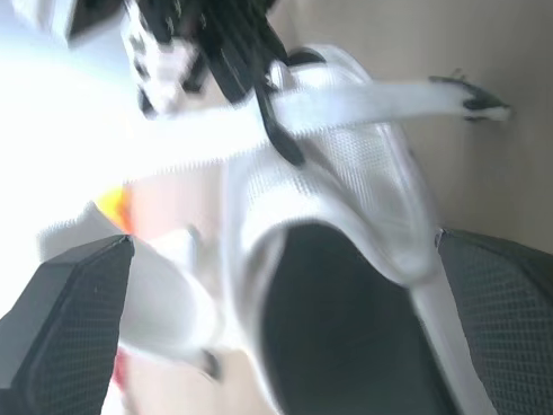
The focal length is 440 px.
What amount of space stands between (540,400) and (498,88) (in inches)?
3.99

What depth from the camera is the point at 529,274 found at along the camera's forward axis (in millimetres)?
73

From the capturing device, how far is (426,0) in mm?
178

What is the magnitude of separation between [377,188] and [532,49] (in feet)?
0.19

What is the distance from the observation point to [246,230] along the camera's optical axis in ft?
0.43

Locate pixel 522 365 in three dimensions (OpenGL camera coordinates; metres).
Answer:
(0.040, -0.026, -0.073)

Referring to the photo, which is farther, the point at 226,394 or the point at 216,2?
the point at 226,394

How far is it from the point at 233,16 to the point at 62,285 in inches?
6.73

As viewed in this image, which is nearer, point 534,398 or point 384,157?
point 534,398

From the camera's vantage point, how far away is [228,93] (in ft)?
0.67

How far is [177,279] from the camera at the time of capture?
22.5cm

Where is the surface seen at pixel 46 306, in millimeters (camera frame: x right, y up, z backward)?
(-34, -14, -63)

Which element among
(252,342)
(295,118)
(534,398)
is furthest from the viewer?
(252,342)

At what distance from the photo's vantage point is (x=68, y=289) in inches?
2.59

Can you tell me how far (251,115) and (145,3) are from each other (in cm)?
12.6

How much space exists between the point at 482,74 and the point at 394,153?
36mm

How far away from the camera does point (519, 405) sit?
7.4 centimetres

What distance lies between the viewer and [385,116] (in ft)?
0.39

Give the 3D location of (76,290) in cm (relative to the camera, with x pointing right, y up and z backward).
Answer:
(-3.1, -1.3, -6.7)

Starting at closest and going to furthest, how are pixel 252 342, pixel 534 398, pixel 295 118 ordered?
1. pixel 534 398
2. pixel 295 118
3. pixel 252 342

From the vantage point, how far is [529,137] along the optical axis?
0.13 m

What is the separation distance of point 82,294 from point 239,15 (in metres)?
0.17

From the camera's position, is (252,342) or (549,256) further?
(252,342)
